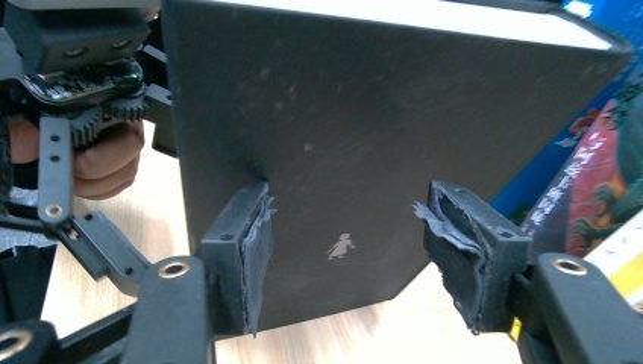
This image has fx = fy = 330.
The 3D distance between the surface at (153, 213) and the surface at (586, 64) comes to 30 cm.
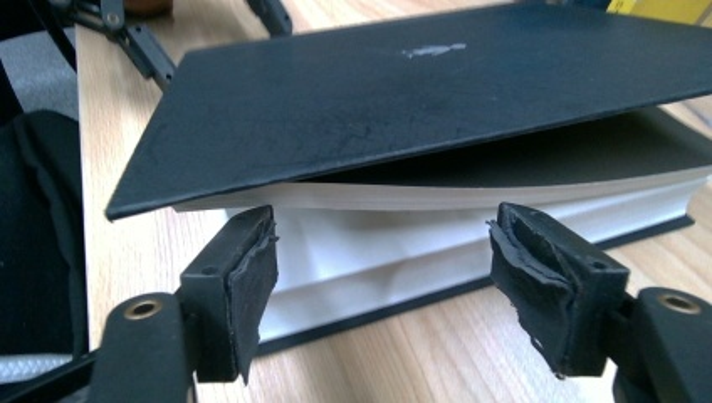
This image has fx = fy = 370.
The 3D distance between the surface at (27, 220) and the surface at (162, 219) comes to 10 cm.
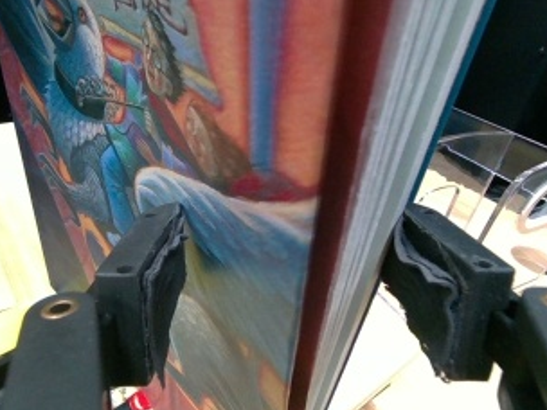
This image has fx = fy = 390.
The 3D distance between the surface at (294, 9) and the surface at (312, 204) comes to 4 cm.
